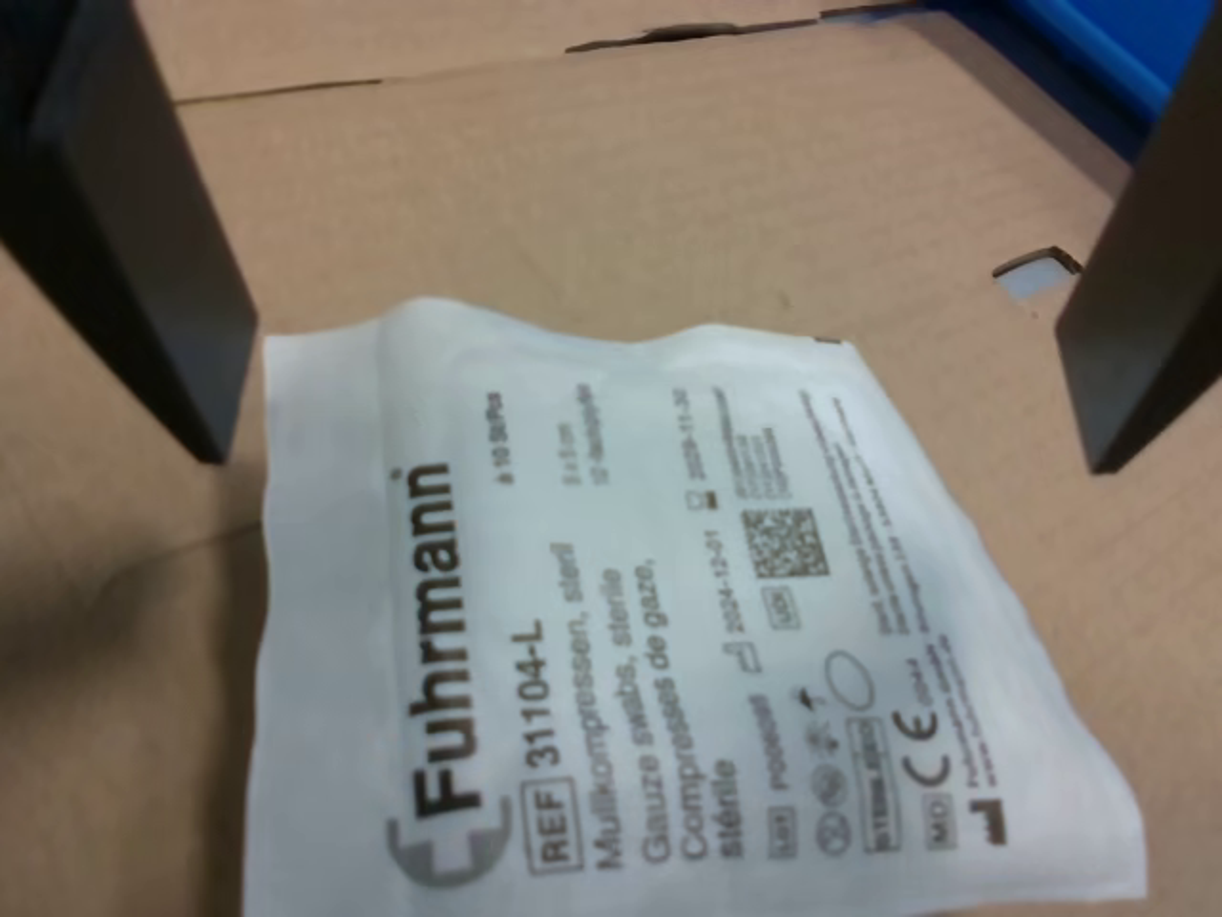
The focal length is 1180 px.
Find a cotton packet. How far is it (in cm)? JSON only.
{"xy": [669, 631], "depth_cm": 11.2}
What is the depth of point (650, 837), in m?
0.100
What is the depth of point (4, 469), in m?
0.131
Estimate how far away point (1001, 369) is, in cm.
21.1
